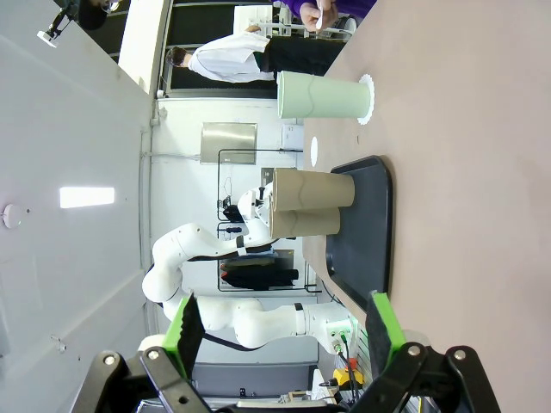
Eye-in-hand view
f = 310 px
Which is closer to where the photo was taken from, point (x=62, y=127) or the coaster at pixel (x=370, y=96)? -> the coaster at pixel (x=370, y=96)
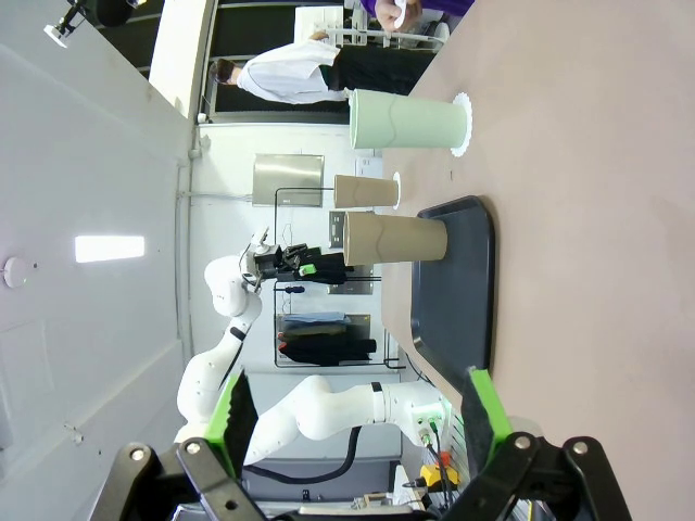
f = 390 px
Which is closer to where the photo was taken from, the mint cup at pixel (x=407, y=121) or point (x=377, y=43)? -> the mint cup at pixel (x=407, y=121)
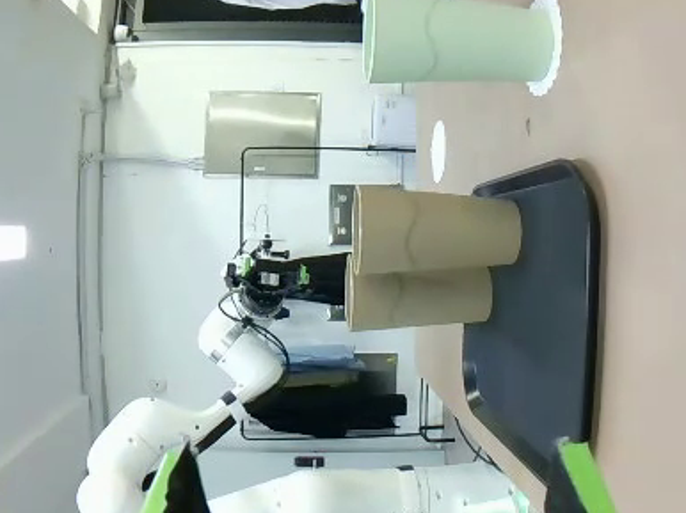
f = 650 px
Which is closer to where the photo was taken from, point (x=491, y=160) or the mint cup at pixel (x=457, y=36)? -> the mint cup at pixel (x=457, y=36)
